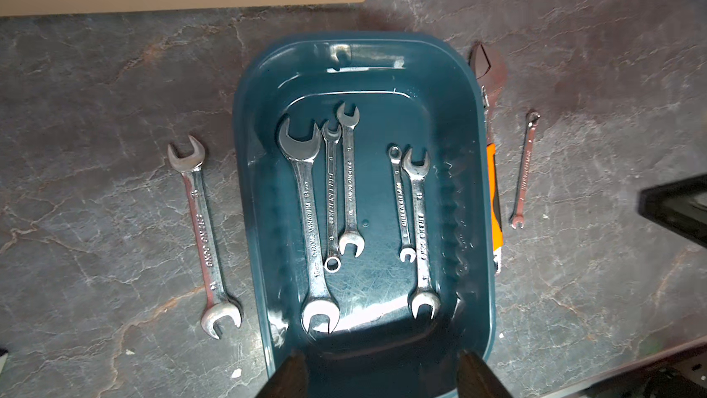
The left/right gap between the gripper fingers and the shorter wrench at (x=394, y=153) measures 1 cm right.
The left/right gap between the gripper fingers and the steel open-ended wrench at (x=422, y=296) measures 4 cm right.
The fingertips would come level with the shorter wrench at (x=394, y=153) after a forward move of 18 cm.
As shown by the wrist cam, the gripper reaches the shorter wrench at (x=394, y=153) in aim by moving up.
The fingertips would come level with the steel open-ended wrench at (x=422, y=296) after a forward move of 14 cm.
